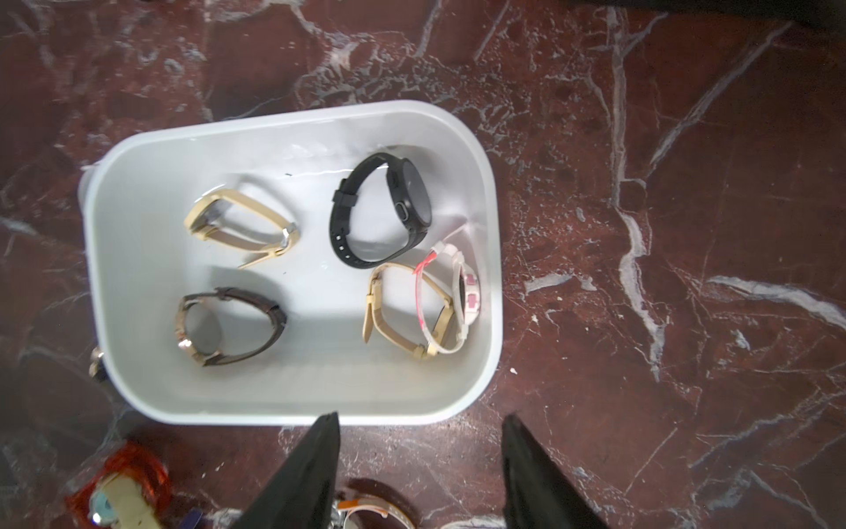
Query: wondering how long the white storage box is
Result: My estimate is 9.7 in.
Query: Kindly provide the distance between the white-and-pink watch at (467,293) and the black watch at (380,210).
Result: Roughly 3.5 in in a straight line.
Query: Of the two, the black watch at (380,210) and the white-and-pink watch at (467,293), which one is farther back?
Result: My answer is the black watch.
